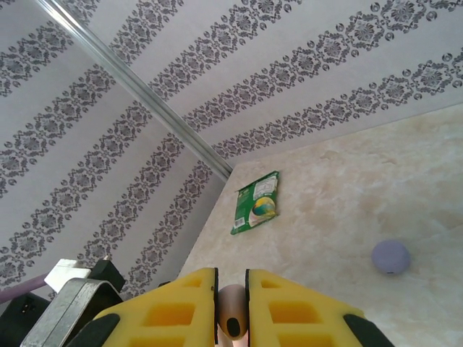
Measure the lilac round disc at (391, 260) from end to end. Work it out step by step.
True span ≈ 4.9 cm
Opposite edges: (391, 239), (391, 273)
Span in the image = 273 − 239 = 34 px
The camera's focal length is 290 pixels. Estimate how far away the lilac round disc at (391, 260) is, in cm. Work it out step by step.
Distance = focal length × true span / span in the image = 290 × 4.9 / 34 = 41.8 cm
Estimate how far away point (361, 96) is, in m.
0.578
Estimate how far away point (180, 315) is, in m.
0.071
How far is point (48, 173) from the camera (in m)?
0.655
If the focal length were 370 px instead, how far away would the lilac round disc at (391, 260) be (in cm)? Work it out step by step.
Distance = focal length × true span / span in the image = 370 × 4.9 / 34 = 53.3 cm
